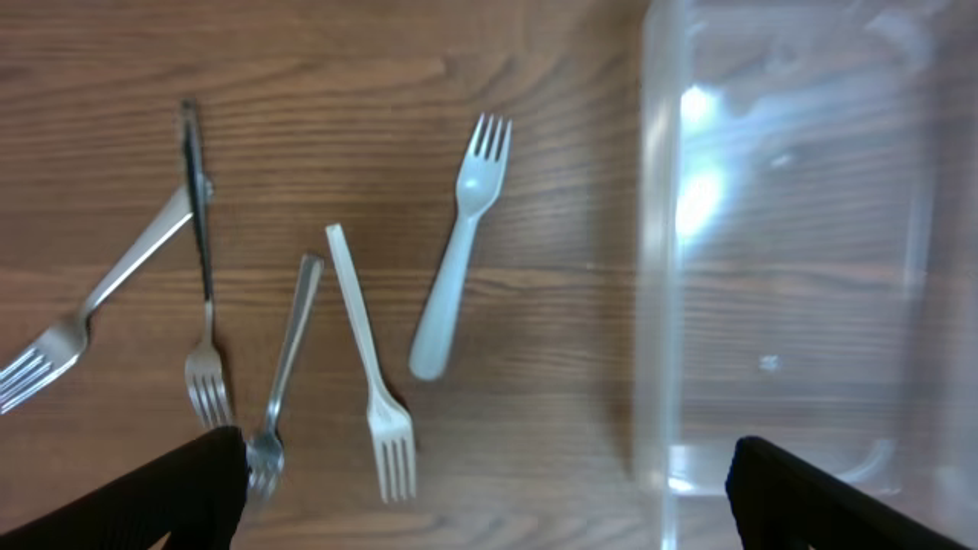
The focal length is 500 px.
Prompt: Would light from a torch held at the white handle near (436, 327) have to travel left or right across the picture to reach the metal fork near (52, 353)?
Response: left

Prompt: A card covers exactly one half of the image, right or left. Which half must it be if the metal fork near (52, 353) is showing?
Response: right

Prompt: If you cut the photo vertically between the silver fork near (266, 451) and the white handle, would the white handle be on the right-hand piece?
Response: yes

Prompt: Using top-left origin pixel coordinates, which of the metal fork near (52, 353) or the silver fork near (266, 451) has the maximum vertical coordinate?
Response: the silver fork

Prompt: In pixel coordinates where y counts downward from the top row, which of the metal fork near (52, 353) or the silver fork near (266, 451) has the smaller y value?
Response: the metal fork

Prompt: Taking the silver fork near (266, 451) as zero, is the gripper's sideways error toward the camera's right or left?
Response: right

